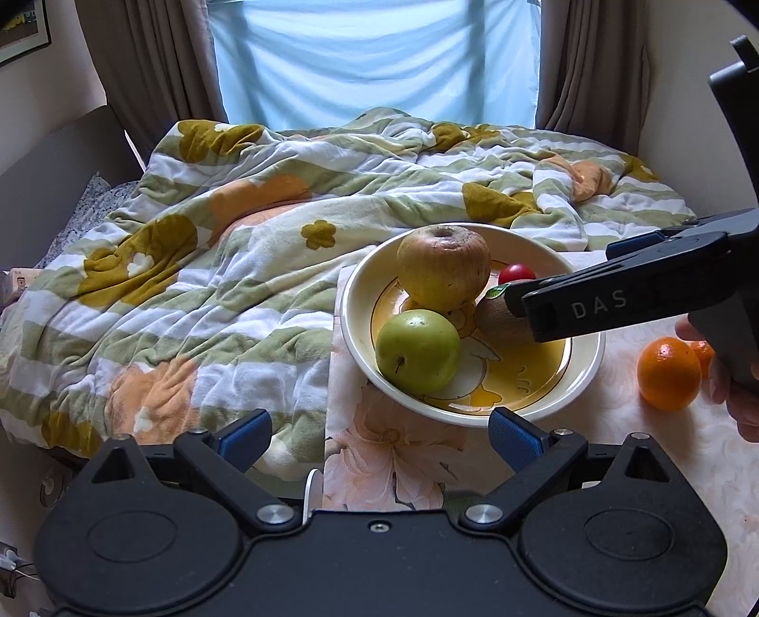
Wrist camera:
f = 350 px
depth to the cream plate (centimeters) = 23
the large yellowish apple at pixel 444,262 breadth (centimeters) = 7
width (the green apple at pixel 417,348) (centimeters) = 5
